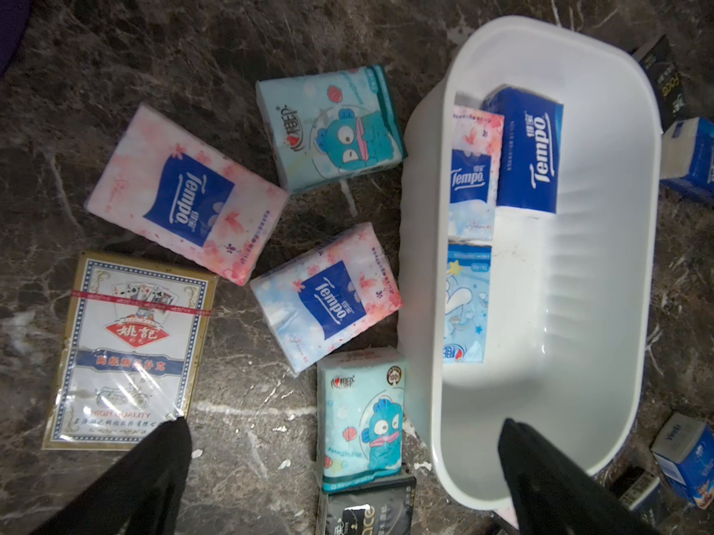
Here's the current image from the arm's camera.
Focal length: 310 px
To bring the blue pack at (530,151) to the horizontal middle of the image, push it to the left.
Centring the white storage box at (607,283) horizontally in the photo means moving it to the left.
